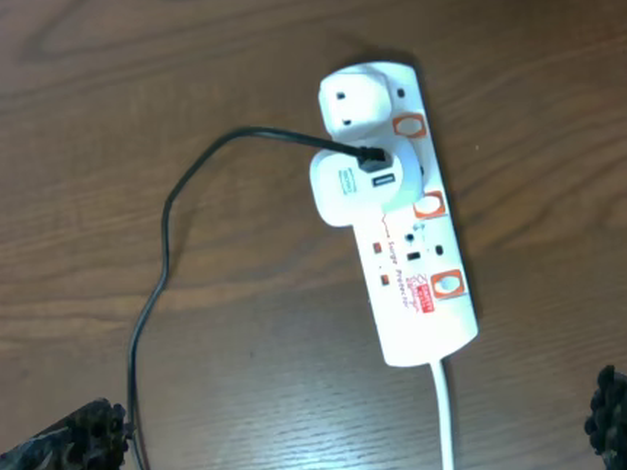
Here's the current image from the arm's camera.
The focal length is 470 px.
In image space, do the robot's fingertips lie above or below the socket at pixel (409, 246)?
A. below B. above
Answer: A
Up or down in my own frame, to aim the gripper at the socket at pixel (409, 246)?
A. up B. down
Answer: B
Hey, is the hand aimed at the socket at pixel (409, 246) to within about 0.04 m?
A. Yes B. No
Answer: B
